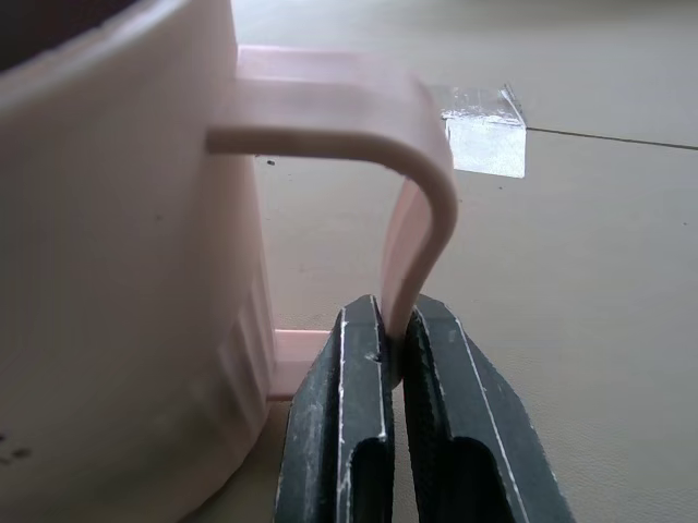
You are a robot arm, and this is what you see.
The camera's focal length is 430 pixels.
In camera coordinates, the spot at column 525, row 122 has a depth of 8.1 inches.
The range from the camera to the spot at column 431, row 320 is 3.0 inches.
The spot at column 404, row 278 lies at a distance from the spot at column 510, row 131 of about 6.3 inches.
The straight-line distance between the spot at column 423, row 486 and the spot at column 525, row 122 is 7.3 inches.
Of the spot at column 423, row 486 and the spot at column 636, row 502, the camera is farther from the spot at column 636, row 502.
